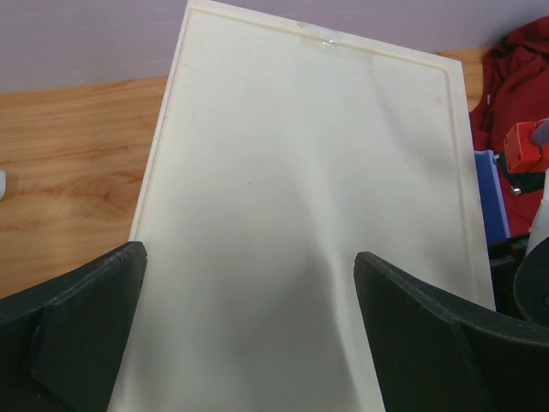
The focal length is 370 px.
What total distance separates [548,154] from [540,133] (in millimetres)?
11

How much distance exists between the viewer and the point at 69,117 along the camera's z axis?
0.41m

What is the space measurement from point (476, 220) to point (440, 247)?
2.9cm

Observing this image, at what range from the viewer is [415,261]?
183 millimetres

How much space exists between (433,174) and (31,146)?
0.40 meters

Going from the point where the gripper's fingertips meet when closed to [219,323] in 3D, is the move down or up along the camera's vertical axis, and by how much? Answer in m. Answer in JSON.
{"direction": "down", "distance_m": 0.027}

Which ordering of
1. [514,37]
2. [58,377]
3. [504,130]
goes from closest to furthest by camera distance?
[58,377], [504,130], [514,37]

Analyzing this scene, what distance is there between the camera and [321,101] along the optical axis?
0.20 meters

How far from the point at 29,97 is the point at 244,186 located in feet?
1.25

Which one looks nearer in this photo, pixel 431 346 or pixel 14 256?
pixel 431 346

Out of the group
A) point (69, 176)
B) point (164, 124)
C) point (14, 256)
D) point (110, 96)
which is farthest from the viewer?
point (110, 96)

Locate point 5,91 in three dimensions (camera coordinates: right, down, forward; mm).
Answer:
(-311, -133, 404)

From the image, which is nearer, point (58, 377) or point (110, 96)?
point (58, 377)

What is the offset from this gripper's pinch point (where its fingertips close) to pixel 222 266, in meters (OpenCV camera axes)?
(-0.011, 0.006, 0.008)

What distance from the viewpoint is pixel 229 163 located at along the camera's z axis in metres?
0.17

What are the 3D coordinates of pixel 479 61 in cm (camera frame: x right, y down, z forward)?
(32.7, -23.2, 61.5)

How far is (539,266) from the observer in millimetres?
129

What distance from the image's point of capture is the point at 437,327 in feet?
0.28

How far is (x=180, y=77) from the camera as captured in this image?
182mm

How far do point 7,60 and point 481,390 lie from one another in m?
0.48

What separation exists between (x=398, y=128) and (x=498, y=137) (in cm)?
38.3

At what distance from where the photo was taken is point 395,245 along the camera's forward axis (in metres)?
0.18

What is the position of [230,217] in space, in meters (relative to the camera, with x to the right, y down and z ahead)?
(-0.020, 0.005, 0.165)

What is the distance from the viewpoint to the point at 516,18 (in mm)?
582

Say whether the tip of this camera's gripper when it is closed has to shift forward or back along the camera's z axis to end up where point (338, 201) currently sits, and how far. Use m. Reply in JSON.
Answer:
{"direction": "forward", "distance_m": 0.034}

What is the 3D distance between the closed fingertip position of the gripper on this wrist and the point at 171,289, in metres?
0.03

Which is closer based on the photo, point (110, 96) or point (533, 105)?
point (110, 96)
